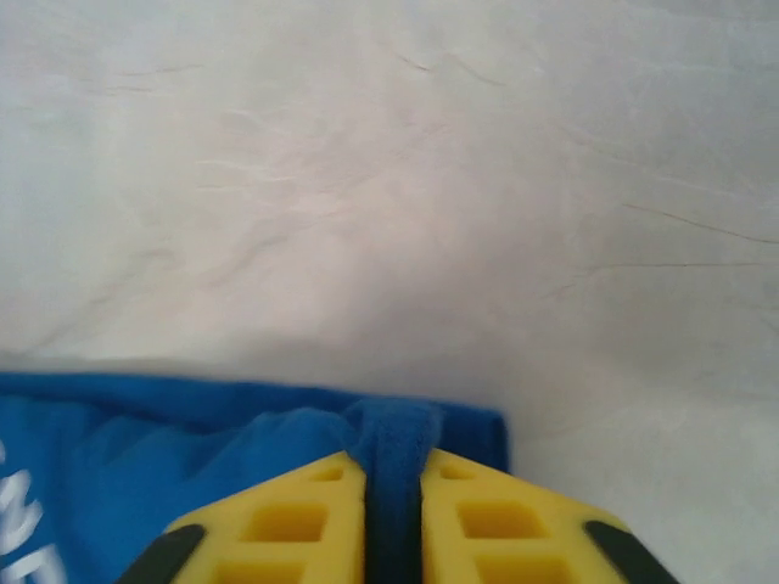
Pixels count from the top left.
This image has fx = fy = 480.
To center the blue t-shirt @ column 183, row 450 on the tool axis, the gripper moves 74mm to the left and 55mm down.
